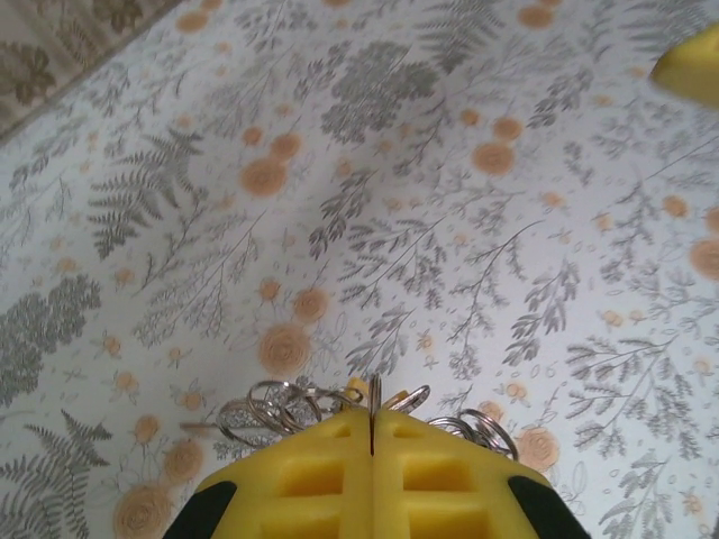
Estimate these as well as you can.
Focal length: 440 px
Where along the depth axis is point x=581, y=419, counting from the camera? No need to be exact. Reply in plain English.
The picture puts point x=581, y=419 at a depth of 31 cm.
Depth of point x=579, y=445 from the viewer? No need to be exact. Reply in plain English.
The depth of point x=579, y=445 is 30 cm.
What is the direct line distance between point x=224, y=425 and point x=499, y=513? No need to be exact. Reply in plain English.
The direct distance between point x=224, y=425 and point x=499, y=513 works out to 30 cm.
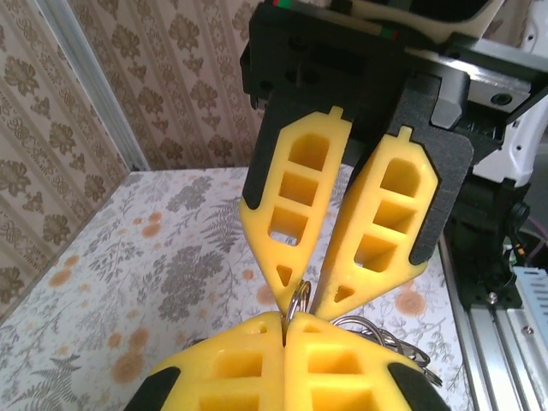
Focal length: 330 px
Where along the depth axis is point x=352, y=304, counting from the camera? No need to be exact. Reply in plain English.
The picture puts point x=352, y=304 at a depth of 10 cm.
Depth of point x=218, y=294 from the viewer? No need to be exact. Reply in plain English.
The depth of point x=218, y=294 is 53 cm.
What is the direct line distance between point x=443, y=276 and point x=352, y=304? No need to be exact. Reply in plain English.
The direct distance between point x=443, y=276 and point x=352, y=304 works out to 45 cm.
